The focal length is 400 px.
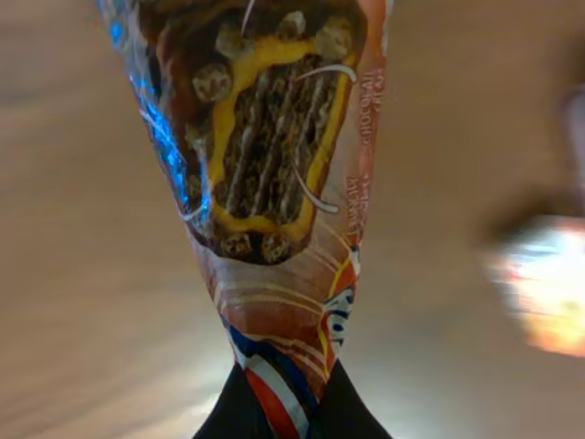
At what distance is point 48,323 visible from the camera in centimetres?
26.6

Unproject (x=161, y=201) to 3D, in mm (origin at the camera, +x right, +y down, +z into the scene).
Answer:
(-86, -12, 261)

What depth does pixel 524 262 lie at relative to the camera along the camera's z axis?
0.834 ft

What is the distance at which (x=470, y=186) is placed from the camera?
265 mm

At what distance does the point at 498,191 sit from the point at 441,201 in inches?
1.48

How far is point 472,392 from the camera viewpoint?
0.910 ft

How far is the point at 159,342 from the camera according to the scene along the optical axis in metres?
0.269

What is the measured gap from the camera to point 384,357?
0.274 m

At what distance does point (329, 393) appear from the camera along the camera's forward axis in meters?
0.064

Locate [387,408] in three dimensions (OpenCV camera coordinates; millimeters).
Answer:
(65, 129, 277)

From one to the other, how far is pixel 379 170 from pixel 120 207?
17.1cm

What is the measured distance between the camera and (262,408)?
61 mm

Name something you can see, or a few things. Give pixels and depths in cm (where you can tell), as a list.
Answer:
- chocolate snack (257, 158)
- orange packet (554, 288): 24.4 cm

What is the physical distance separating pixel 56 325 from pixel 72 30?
195 mm

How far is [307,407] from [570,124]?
28.3cm
